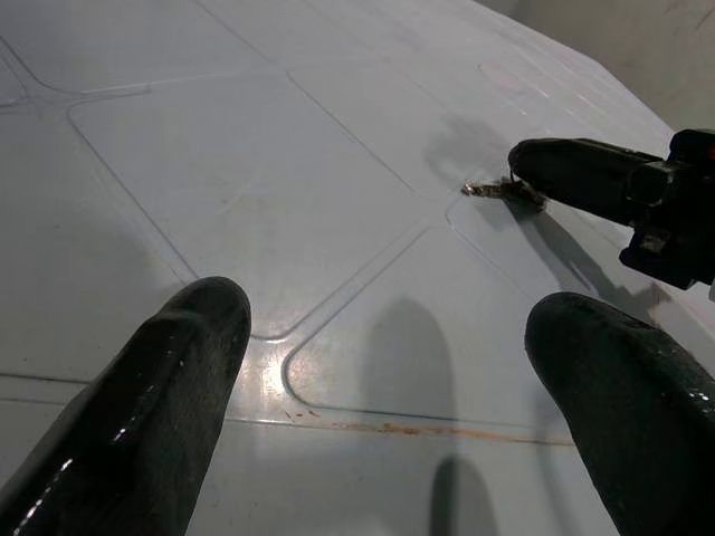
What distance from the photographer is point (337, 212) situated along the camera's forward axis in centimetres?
16.5

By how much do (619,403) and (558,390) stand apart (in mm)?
20

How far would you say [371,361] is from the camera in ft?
0.402

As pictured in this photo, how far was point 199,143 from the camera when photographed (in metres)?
0.158

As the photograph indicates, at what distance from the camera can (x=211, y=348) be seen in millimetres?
78

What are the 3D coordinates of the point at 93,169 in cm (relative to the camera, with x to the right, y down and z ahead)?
(-7.7, -2.8, 12.8)

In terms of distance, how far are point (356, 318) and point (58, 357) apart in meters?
0.072

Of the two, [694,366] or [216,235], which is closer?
[694,366]

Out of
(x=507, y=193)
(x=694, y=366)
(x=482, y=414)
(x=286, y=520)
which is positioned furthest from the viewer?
(x=507, y=193)

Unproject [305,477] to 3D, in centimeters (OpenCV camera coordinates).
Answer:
(-1.2, 4.5, 9.6)

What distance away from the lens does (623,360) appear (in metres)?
0.071

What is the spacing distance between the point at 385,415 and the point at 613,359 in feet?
0.189

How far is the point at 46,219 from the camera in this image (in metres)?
0.110

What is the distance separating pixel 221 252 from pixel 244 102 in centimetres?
9.4

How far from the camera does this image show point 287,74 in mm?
231

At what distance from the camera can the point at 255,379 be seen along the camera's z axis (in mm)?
107

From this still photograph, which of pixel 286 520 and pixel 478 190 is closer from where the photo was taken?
pixel 286 520

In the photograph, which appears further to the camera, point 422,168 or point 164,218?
point 422,168

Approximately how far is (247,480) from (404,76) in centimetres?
28.2

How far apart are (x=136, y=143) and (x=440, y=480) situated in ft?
0.439

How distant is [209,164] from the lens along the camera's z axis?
15.2 cm

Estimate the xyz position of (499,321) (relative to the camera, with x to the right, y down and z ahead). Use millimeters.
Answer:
(48, 19, 158)

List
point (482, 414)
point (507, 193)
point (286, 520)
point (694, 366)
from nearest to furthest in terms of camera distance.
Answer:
point (694, 366), point (286, 520), point (482, 414), point (507, 193)
